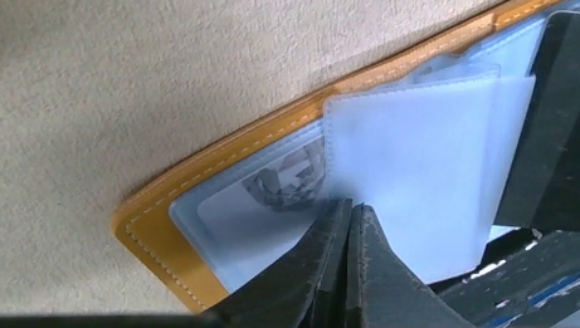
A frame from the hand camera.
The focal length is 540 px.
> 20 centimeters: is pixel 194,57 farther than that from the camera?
no
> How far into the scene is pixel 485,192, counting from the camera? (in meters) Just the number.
0.166
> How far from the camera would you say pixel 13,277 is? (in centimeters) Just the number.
13.0
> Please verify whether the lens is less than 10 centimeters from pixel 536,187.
no
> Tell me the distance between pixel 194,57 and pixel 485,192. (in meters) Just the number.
0.103
